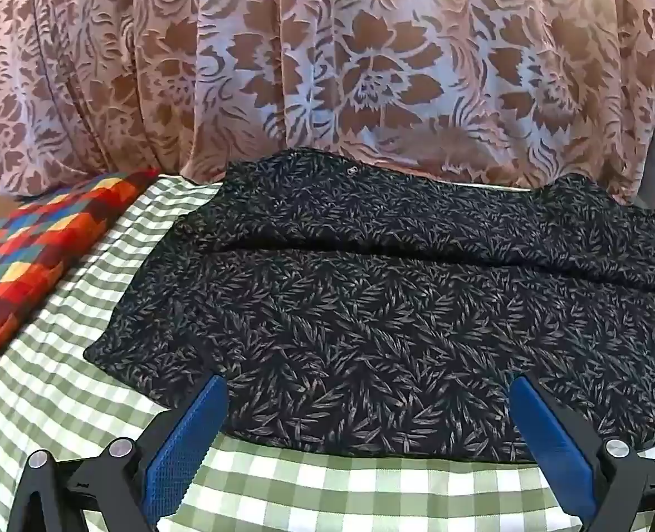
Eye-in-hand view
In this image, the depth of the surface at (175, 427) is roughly 8.0 cm.
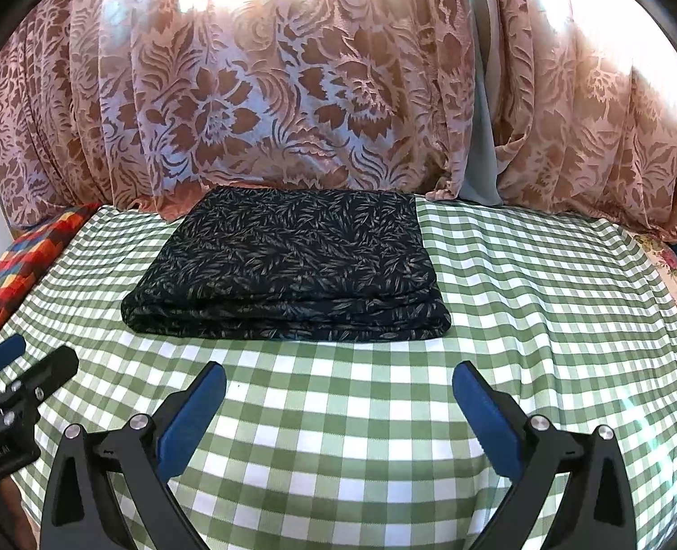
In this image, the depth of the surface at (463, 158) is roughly 32.3 cm.
